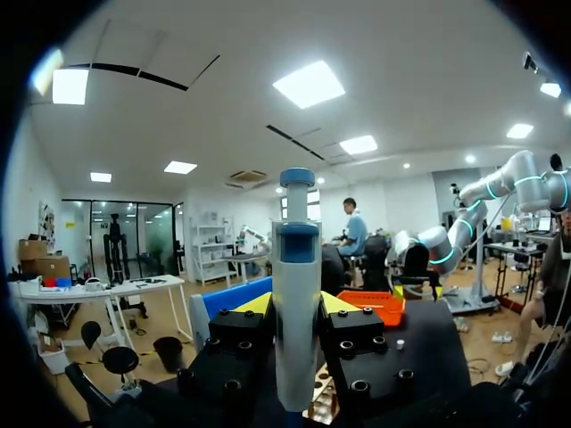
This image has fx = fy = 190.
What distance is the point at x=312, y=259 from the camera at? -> 3.1 inches
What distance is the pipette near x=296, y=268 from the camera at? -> 3.0 inches
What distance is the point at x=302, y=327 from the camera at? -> 3.0 inches
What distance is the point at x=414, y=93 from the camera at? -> 61.3 inches
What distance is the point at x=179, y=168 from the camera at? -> 128.2 inches
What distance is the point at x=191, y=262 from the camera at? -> 170.3 inches
